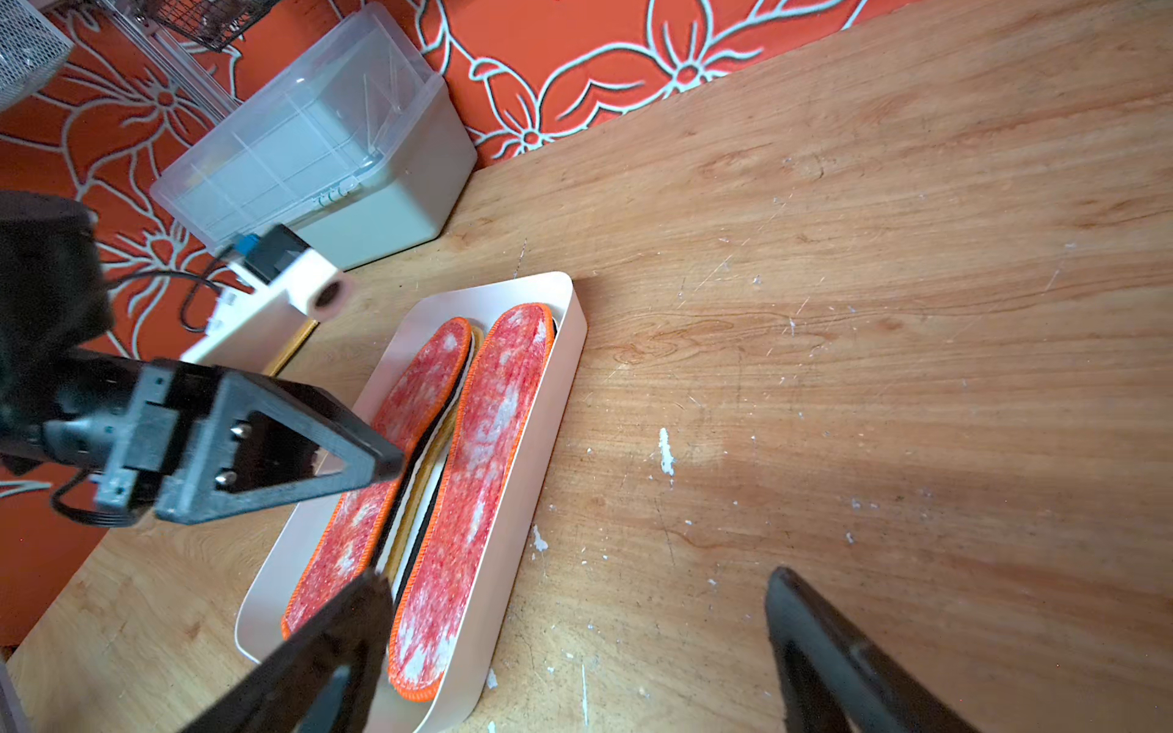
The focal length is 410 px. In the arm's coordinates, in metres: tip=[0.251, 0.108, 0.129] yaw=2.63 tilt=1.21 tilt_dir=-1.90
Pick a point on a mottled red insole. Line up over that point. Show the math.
Mottled red insole: at (507, 370)
Spot straight below the gripper: (700, 659)
Error right in the image ≈ -0.100 m
Error up in the image ≈ 0.162 m
Image right, in the arm's axes = (cos(yaw), sin(yaw)) = (cos(2.63), sin(2.63)) = (-0.872, 0.490)
Image up, in the arm's axes = (-sin(yaw), cos(yaw)) = (-0.490, -0.872)
Move = error right × image right + error up × image up = -0.100 × (-0.872, 0.490) + 0.162 × (-0.490, -0.872) = (0.008, -0.190) m
Goal = tip + move = (0.251, 0.108) + (0.008, -0.190) = (0.259, -0.082) m
Distance to move = √(0.008² + (-0.190)²) = 0.190 m
Lined up before moving (within 0.02 m)? 0.190 ≥ 0.02, so no
